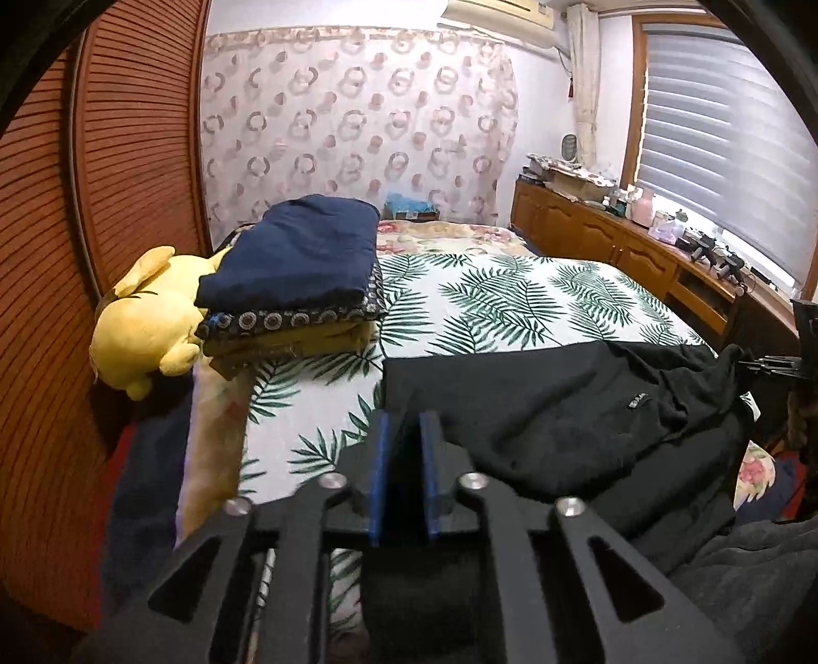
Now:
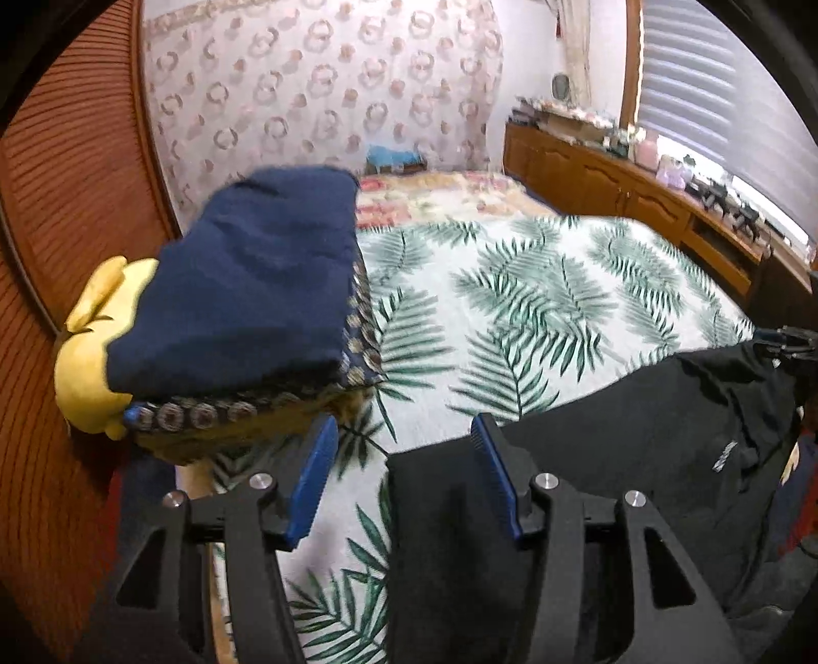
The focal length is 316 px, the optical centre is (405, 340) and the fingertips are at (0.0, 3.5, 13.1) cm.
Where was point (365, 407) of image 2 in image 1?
[371, 346]
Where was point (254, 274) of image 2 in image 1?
[306, 256]
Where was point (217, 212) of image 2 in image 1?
[275, 218]
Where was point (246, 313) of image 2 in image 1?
[307, 269]
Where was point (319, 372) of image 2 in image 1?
[351, 299]
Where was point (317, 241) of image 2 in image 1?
[349, 242]
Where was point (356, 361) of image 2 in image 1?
[372, 301]
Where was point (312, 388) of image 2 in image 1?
[345, 310]
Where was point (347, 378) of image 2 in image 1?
[366, 308]
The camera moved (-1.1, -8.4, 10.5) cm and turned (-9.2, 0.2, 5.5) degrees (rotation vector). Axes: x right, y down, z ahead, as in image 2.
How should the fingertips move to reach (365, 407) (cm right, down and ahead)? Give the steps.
In image 1: (371, 346)
Lens distortion: small
With the camera's turn undone = (371, 346) rotated by (9.2, -0.2, -5.5) degrees = (368, 298)
Parallax in y = 298 − 407 = -109 px
Pixels from centre = 298 − 340 = -42 px
Depth = (focal length × move down − pixels from centre × move ahead) / parallax = (316 × (-8.4) − (-42) × 10.5) / (-109) = (-2654.4 − (-441)) / (-109) = -2213.4 / (-109) = 20.3 cm
Right of the camera = (x − centre x) × depth / focal length = (365 − 405) × 20.3 / 316 = -2.6 cm
Down from the camera = (y − centre y) × depth / focal length = (407 − 340) × 20.3 / 316 = 4.3 cm
From the fingertips = (right, down, depth) − fingertips = (-2.6, 4.3, 20.3) − (0.0, 3.5, 13.1) = (-2.6, 0.8, 7.2) cm
If I closed now, would that point be between the fingertips? no
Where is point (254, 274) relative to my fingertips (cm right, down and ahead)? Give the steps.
In image 1: (306, 256)
Lens distortion: large, but it mostly cancels out here
With the camera's turn undone = (306, 256) rotated by (9.2, -0.2, -5.5) degrees = (289, 209)
Parallax in y = 209 − 274 = -65 px
Pixels from centre = 209 − 340 = -131 px
Depth = (focal length × move down − pixels from centre × move ahead) / parallax = (316 × (-8.4) − (-131) × 10.5) / (-65) = (-2654.4 − (-1375.5)) / (-65) = -1278.9 / (-65) = 19.7 cm
Right of the camera ≈ -10.4 cm
Down from the camera ≈ -4.5 cm
From the fingertips = (right, down, depth) − fingertips = (-10.4, -4.5, 19.7) − (0.0, 3.5, 13.1) = (-10.4, -8.0, 6.6) cm
If I closed now, would that point be between the fingertips? no
